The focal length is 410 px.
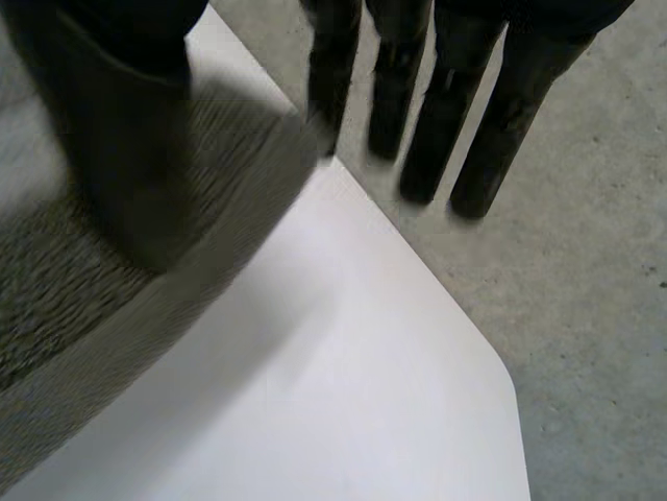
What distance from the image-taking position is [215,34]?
498 mm

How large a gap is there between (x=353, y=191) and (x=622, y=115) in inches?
12.21

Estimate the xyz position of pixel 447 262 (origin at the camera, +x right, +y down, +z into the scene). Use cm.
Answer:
(16.0, 2.1, 55.7)

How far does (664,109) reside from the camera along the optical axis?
434 millimetres

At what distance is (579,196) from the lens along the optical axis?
0.484 m

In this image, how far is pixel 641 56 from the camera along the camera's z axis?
428mm

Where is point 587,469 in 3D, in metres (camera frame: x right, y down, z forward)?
(0.365, 0.315, 0.577)

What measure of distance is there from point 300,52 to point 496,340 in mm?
470

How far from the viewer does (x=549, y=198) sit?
0.495 meters

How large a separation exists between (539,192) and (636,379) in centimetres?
27.5

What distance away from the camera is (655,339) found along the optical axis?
1.646ft

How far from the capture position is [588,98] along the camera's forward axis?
1.486 ft

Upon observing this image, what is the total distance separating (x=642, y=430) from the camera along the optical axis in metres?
0.538

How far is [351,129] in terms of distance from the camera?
0.546 metres

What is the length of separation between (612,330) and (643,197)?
0.169m

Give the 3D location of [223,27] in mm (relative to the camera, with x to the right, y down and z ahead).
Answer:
(-140, -288, 536)

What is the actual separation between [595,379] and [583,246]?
185 mm

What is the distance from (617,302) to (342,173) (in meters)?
0.377
